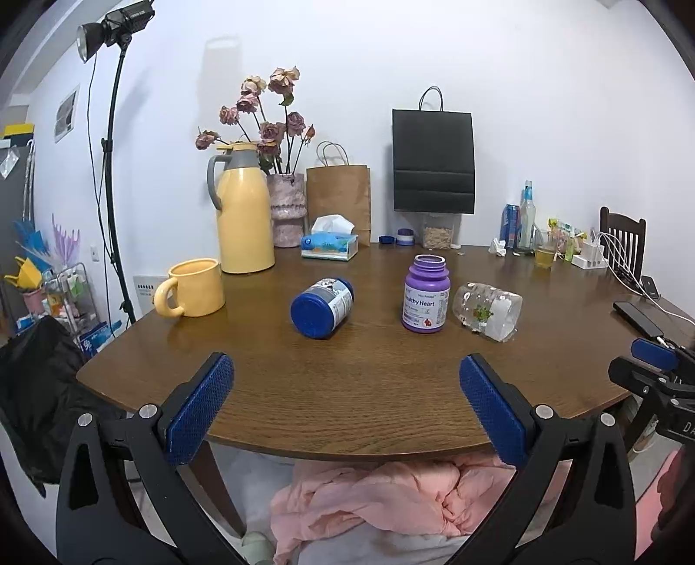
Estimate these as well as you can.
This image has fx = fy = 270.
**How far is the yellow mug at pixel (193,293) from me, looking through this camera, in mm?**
386 mm

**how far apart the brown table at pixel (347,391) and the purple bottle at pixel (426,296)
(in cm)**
16.1 cm

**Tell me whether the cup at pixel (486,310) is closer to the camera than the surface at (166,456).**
No

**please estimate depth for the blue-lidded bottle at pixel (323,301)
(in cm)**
32.9 cm

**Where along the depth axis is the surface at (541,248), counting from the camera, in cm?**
64.5 cm

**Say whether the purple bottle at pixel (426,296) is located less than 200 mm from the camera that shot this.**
No

